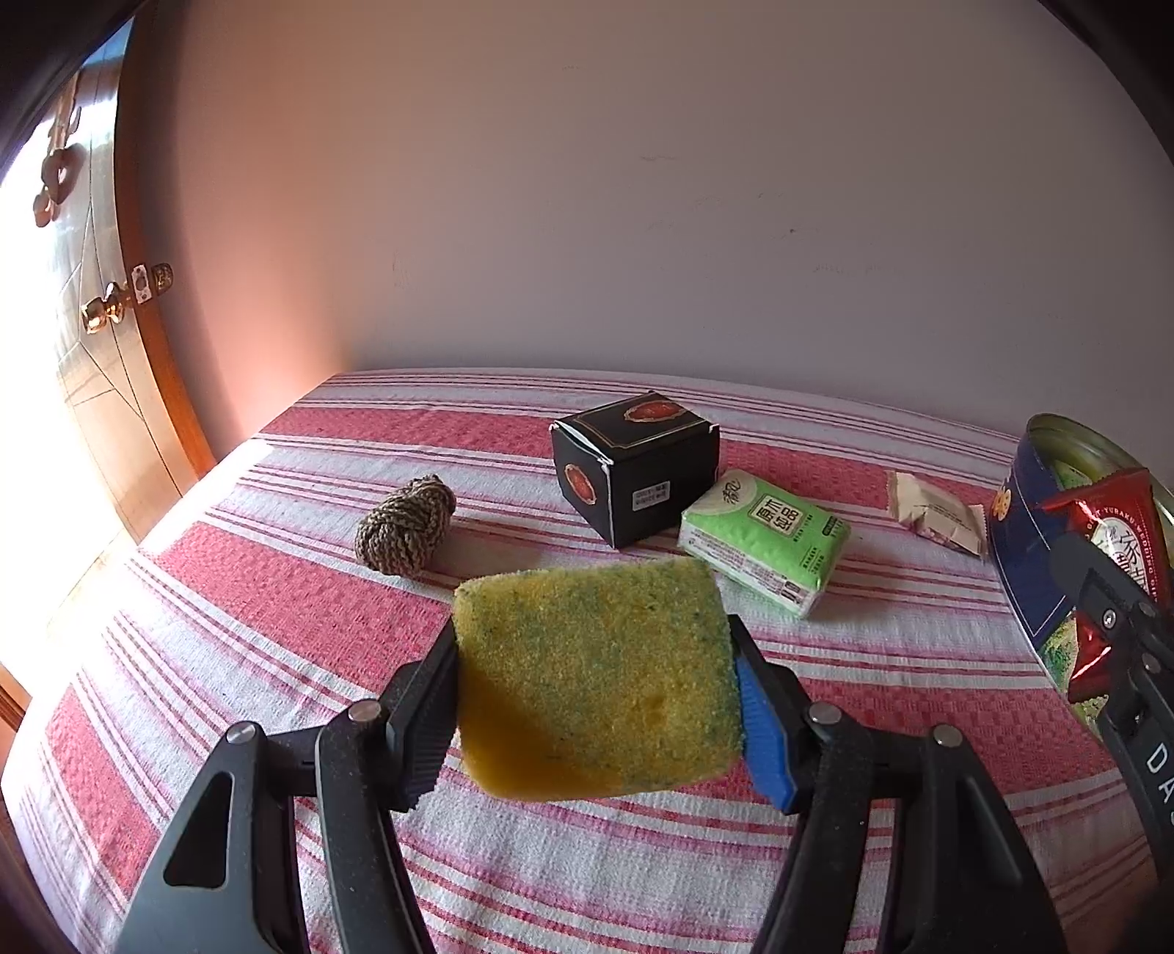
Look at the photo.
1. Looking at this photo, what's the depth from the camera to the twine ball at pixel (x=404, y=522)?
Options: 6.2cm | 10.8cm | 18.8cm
18.8cm
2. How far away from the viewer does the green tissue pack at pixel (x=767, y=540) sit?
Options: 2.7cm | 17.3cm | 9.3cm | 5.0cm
17.3cm
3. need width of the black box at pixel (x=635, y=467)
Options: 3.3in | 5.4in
3.3in
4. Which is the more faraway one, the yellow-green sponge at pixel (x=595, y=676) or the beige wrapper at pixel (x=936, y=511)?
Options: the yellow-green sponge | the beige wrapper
the beige wrapper
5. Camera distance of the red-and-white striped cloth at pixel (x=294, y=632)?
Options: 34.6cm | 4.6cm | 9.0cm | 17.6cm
17.6cm
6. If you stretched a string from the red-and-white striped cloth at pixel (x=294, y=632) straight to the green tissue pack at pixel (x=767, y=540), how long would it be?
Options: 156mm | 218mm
218mm
